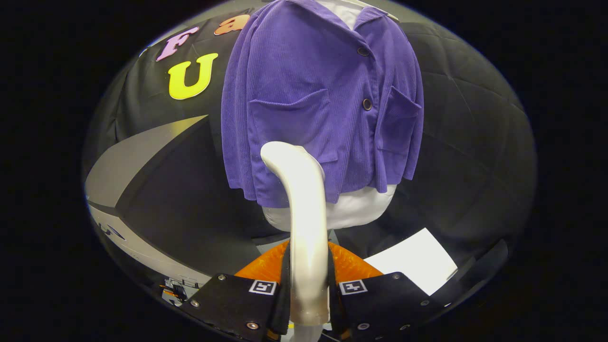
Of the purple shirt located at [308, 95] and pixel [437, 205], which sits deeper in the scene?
pixel [437, 205]
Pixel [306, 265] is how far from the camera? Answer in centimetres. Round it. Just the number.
10
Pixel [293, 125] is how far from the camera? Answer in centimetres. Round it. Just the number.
22
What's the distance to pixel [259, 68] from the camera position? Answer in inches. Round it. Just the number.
7
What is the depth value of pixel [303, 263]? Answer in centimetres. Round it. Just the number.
10
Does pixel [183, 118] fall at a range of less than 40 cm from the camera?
no
